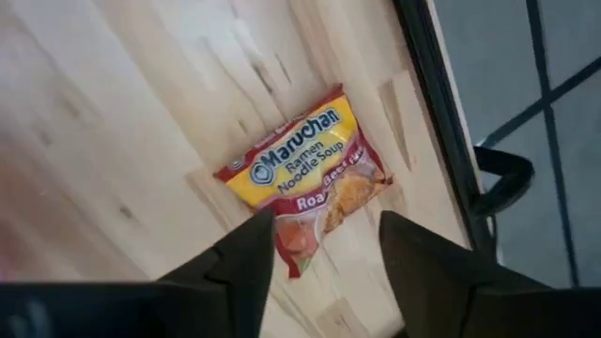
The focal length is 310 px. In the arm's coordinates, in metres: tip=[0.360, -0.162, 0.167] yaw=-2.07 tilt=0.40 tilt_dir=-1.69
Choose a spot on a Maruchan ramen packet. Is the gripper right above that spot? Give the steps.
Maruchan ramen packet: pixel (305, 178)
Spot straight below the gripper: (238, 152)
Offset right in the image: about 0.046 m
Offset up in the image: about -0.018 m
Image right, in the arm's axes = (cos(yaw), sin(yaw)) = (cos(-2.07), sin(-2.07)) = (-0.479, -0.878)
Image up, in the arm's axes = (-sin(yaw), cos(yaw)) = (0.878, -0.479)
Move = offset right * image right + offset up * image up = 0.046 * (-0.479, -0.878) + (-0.018) * (0.878, -0.479) = (-0.038, -0.032) m
Target = tip + move = (0.360, -0.162) + (-0.038, -0.032) = (0.322, -0.194) m
Length of the move = sqrt((-0.038)^2 + (-0.032)^2) = 0.050 m
Lined up (within 0.02 m)? 0.050 >= 0.02, so no
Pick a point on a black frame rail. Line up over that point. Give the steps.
Black frame rail: pixel (441, 122)
Spot straight below the gripper: (238, 152)
Offset right in the image: about 0.226 m
Offset up in the image: about 0.023 m
Image right, in the arm's axes = (cos(yaw), sin(yaw)) = (cos(-2.07), sin(-2.07)) = (-0.479, -0.878)
Image up, in the arm's axes = (-sin(yaw), cos(yaw)) = (0.878, -0.479)
Move = offset right * image right + offset up * image up = 0.226 * (-0.479, -0.878) + 0.023 * (0.878, -0.479) = (-0.088, -0.209) m
Target = tip + move = (0.360, -0.162) + (-0.088, -0.209) = (0.272, -0.371) m
Length of the move = sqrt((-0.088)^2 + (-0.209)^2) = 0.227 m
Lined up already (within 0.02 m)? 0.227 >= 0.02, so no
